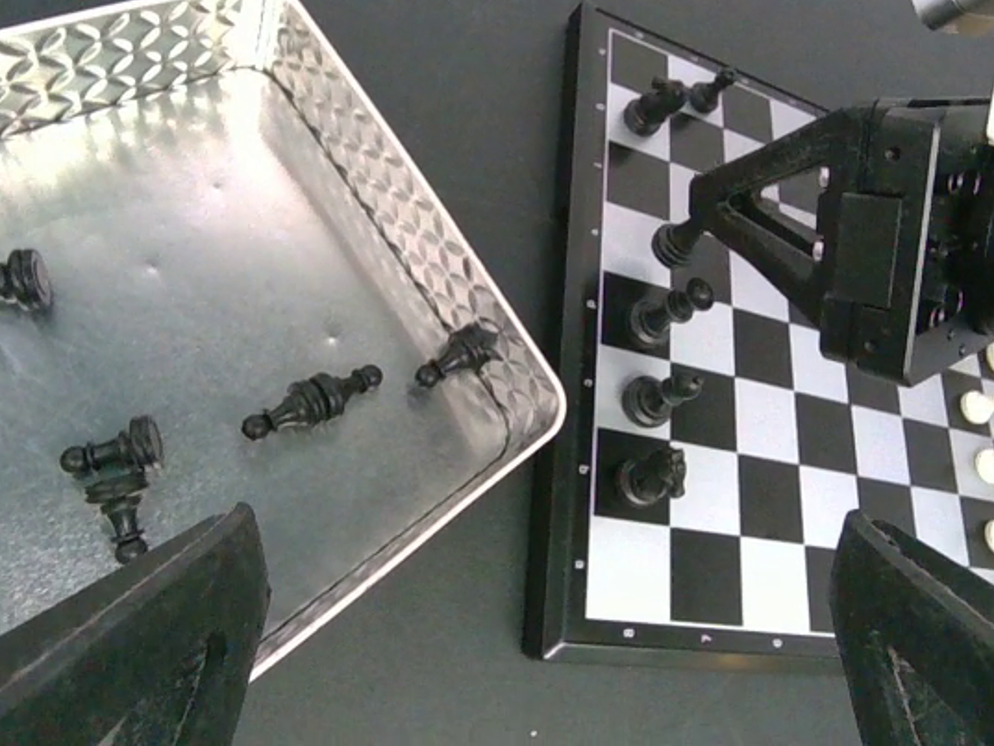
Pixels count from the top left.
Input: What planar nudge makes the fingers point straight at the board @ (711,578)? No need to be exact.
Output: 57 millimetres to the right and 132 millimetres down, roughly.
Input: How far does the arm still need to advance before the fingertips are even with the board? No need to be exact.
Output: It's 124 millimetres.
